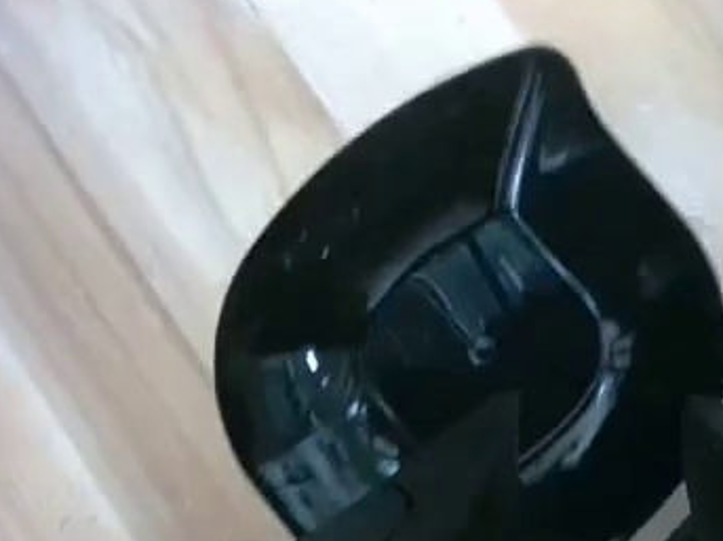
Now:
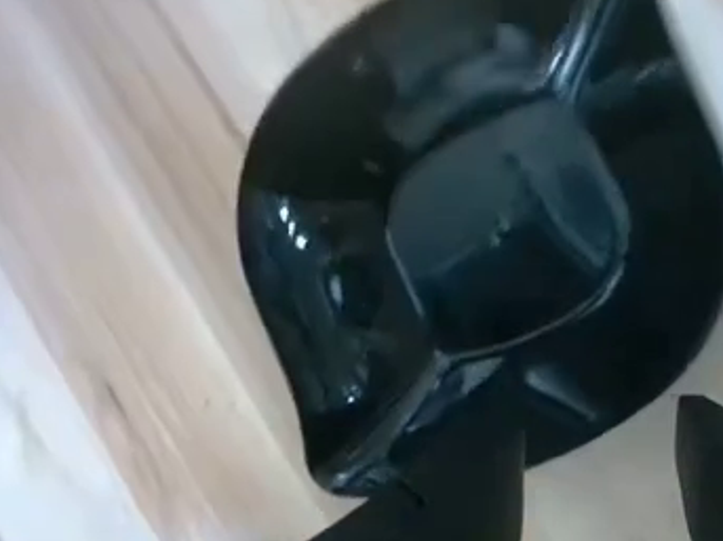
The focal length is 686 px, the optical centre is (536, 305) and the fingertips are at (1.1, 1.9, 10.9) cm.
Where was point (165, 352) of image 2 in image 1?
[11, 464]
